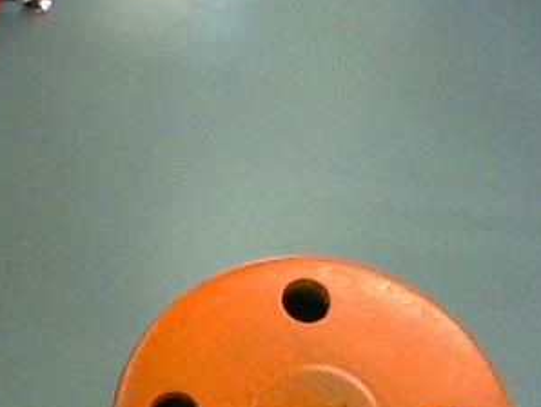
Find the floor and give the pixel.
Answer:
[334,80]

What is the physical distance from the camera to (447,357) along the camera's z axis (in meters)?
0.077

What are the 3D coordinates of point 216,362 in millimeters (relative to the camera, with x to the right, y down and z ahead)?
(-6, 16, 73)

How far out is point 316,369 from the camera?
0.073 metres

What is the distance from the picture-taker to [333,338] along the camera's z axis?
75 mm

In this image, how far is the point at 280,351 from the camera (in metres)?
0.074

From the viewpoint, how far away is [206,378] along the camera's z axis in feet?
0.238

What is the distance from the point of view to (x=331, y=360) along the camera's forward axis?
0.074 meters

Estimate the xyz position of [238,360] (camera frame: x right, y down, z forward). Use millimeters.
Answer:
(-3, 16, 73)

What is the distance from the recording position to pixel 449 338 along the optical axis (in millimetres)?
78

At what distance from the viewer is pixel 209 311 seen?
7.6 centimetres
